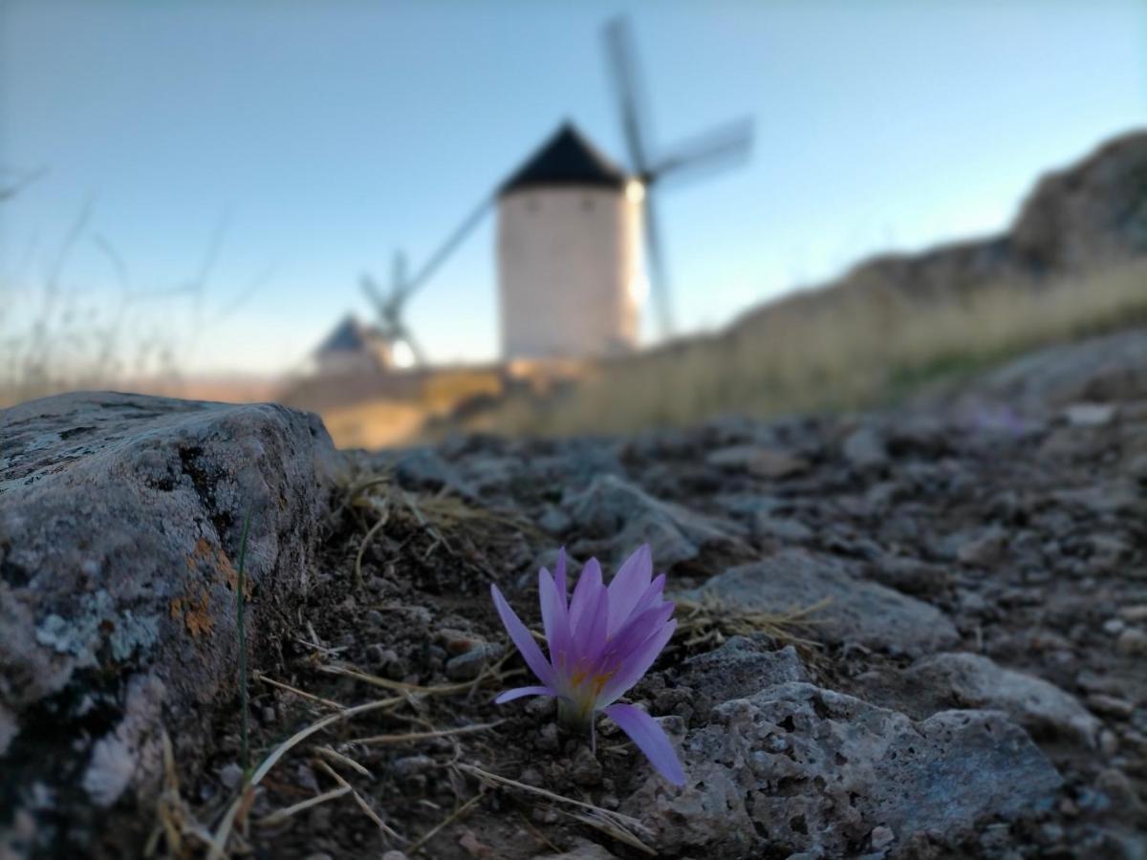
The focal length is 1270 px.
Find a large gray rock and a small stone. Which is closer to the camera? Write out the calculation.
Large gray rock: pixel (838, 600), depth ≈ 65.4 cm
Small stone: pixel (757, 461), depth ≈ 98.4 cm
Compare the depths: 65.4 < 98.4
Closer: large gray rock
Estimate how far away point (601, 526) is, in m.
0.69
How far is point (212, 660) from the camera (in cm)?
46.3
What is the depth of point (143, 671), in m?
0.44
